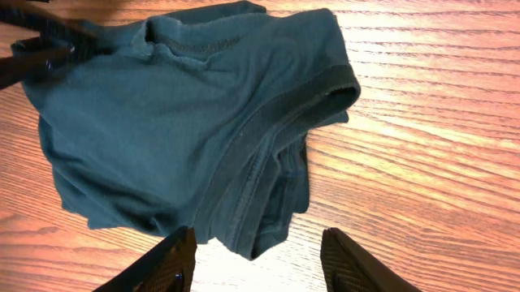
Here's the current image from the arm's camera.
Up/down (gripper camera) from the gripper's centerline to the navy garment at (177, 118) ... up
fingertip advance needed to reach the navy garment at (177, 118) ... 10.5 cm
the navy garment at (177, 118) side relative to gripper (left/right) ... left
